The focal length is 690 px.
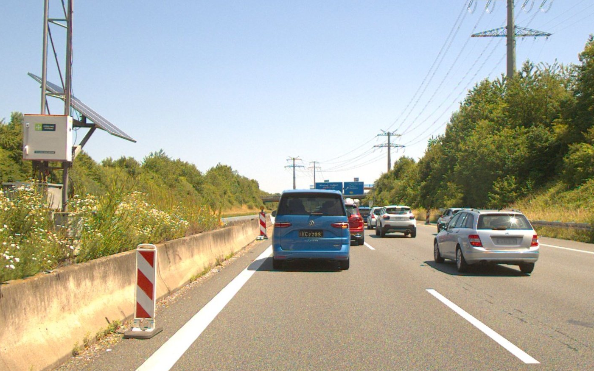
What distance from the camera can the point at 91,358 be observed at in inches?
272

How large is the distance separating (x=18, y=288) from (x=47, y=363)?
0.71m

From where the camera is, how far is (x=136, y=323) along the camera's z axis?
323 inches

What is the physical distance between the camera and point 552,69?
215 feet

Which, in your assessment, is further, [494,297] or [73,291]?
[494,297]

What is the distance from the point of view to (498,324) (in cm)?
875

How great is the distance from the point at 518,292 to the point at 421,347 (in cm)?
539

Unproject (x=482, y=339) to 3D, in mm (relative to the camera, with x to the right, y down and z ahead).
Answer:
(2145, 1694, 7783)

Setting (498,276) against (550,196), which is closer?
(498,276)

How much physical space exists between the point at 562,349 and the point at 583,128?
48.1 meters

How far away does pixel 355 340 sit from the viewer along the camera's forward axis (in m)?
7.75

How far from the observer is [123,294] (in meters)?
8.81

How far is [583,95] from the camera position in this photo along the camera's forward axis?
2024 inches

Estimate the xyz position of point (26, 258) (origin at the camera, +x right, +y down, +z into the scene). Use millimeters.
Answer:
(-2525, 651, 6534)

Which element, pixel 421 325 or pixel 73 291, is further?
pixel 421 325

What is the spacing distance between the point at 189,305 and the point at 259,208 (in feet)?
71.1

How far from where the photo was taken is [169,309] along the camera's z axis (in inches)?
394

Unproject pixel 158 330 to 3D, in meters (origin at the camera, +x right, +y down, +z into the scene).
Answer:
(-1.63, 1.63, 8.11)

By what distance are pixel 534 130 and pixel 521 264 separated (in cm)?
4447

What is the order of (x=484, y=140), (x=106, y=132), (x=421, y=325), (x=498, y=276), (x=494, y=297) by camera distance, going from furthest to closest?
(x=484, y=140) → (x=498, y=276) → (x=494, y=297) → (x=106, y=132) → (x=421, y=325)

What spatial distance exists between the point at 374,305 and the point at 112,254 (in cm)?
397

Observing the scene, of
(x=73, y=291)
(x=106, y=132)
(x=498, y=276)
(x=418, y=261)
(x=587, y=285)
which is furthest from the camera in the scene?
(x=418, y=261)

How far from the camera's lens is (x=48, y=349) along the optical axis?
6357 millimetres
